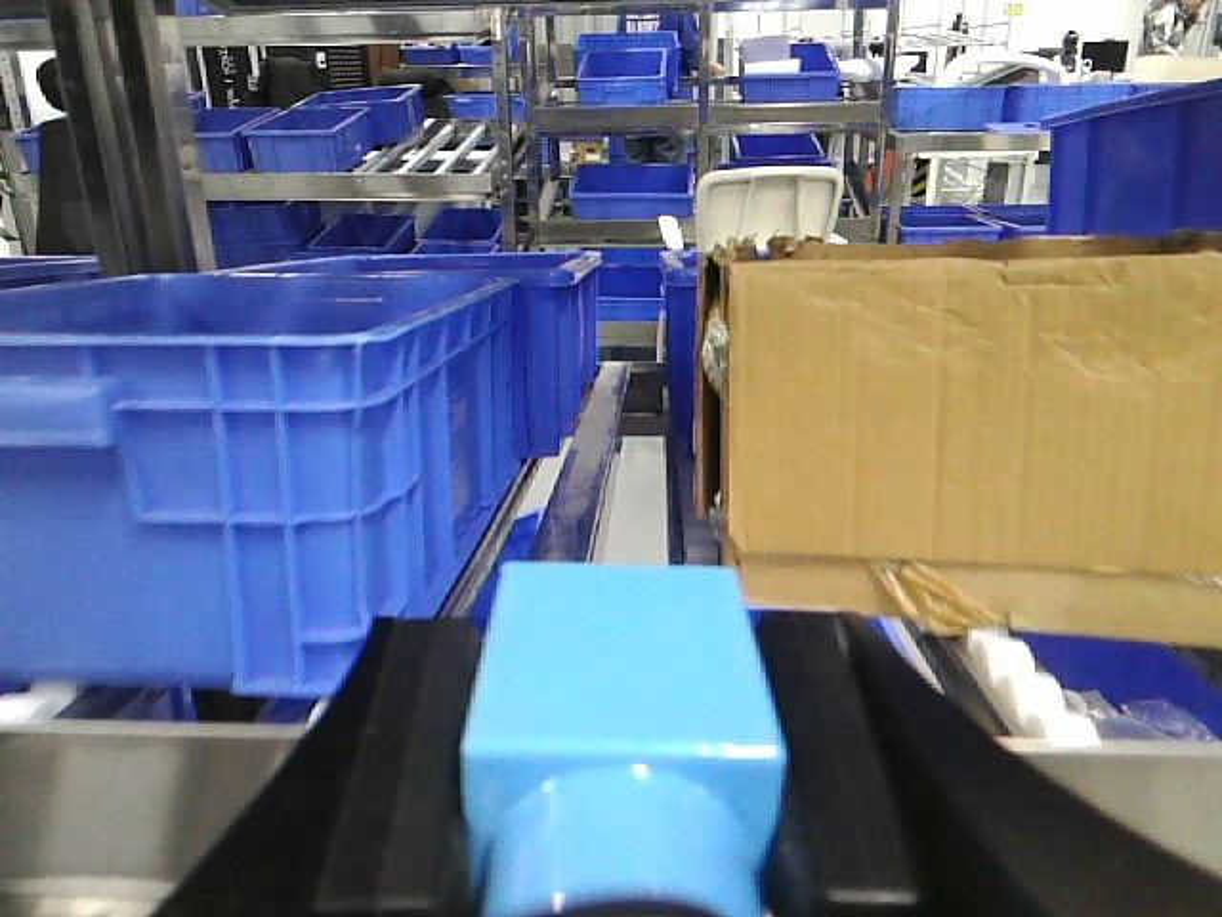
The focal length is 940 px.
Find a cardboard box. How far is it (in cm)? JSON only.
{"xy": [976, 404], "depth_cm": 47.4}
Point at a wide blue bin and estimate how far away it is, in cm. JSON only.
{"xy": [249, 461], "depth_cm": 39.9}
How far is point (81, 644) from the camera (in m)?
0.428
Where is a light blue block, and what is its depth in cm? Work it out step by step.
Location: (623, 736)
Endpoints: (463, 739), (783, 739)
Size in the image = 783 − 463 = 320 px
Real size ≈ 3.0 cm
Depth = focal length × real size / size in the image = 940 × 3.0 / 320 = 8.8 cm
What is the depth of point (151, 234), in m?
1.058
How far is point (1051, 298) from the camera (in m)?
0.460
